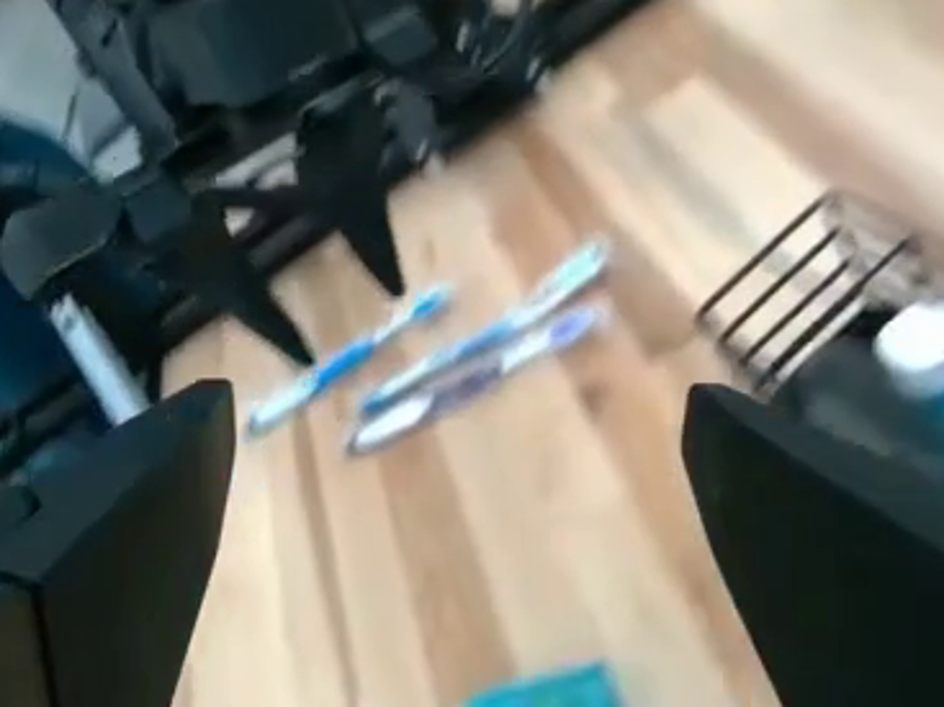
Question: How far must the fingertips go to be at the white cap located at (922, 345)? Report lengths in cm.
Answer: 23.6 centimetres.

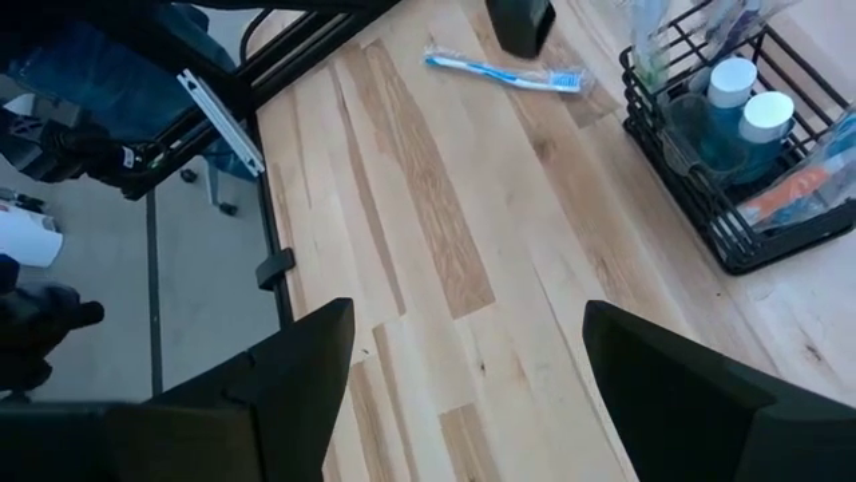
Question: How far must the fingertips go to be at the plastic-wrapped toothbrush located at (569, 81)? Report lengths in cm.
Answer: 36.8 centimetres.

